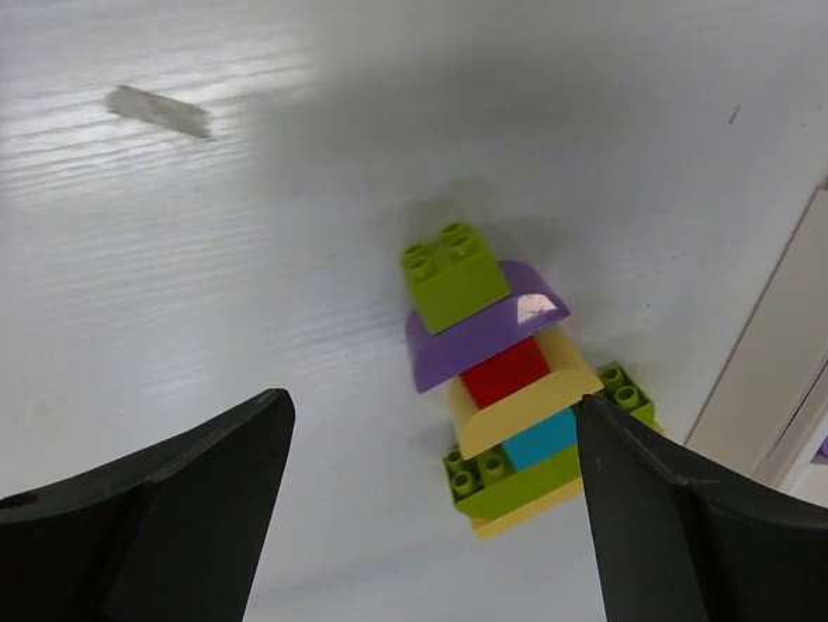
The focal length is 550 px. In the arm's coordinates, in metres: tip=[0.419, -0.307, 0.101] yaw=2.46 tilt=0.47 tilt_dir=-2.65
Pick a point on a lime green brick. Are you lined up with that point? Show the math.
Lime green brick: pixel (454, 275)
Going straight down, the gripper lands at: (396, 298)
Error right in the picture ≈ 0.017 m
Error up in the picture ≈ 0.019 m
Picture right, in the arm's axes = (cos(yaw), sin(yaw)) = (cos(2.46), sin(2.46)) = (-0.777, 0.630)
Picture up, in the arm's axes = (-sin(yaw), cos(yaw)) = (-0.630, -0.777)
Move = error right × picture right + error up × picture up = 0.017 × (-0.777, 0.630) + 0.019 × (-0.630, -0.777) = (-0.025, -0.004) m
New position = tip + move = (0.419, -0.307) + (-0.025, -0.004) = (0.394, -0.311) m
Distance to move = √((-0.025)² + (-0.004)²) = 0.025 m
Lined up (within 0.02 m)? 0.025 ≥ 0.02, so no
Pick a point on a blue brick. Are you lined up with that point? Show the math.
Blue brick: pixel (544, 439)
Going straight down, the gripper lands at: (396, 298)
Error right in the picture ≈ 0.056 m
Error up in the picture ≈ -0.055 m
Picture right, in the arm's axes = (cos(yaw), sin(yaw)) = (cos(2.46), sin(2.46)) = (-0.777, 0.630)
Picture up, in the arm's axes = (-sin(yaw), cos(yaw)) = (-0.630, -0.777)
Move = error right × picture right + error up × picture up = 0.056 × (-0.777, 0.630) + (-0.055) × (-0.630, -0.777) = (-0.009, 0.078) m
New position = tip + move = (0.419, -0.307) + (-0.009, 0.078) = (0.410, -0.229) m
Distance to move = √((-0.009)² + 0.078²) = 0.079 m
Lined up (within 0.02 m)? 0.079 ≥ 0.02, so no
